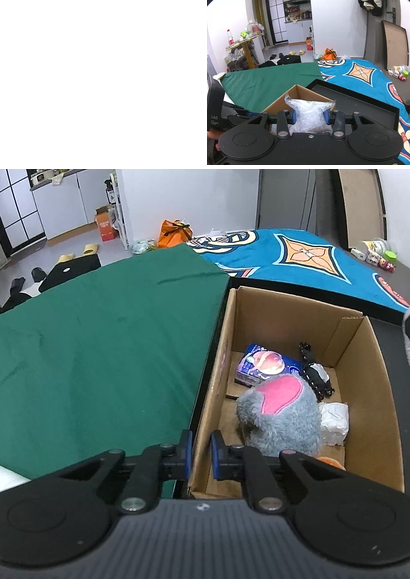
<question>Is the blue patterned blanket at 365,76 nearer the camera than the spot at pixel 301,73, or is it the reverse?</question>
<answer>the blue patterned blanket at 365,76</answer>
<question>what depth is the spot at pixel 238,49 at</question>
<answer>124.1 cm</answer>
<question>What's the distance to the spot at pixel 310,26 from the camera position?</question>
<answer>226.2 cm</answer>
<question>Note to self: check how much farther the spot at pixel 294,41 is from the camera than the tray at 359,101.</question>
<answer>223.2 cm</answer>
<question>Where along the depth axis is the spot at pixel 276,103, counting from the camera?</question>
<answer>27.0 cm</answer>
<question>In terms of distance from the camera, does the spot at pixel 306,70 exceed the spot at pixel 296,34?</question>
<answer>no</answer>
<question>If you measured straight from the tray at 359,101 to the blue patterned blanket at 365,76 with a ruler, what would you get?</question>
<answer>21.0 cm</answer>
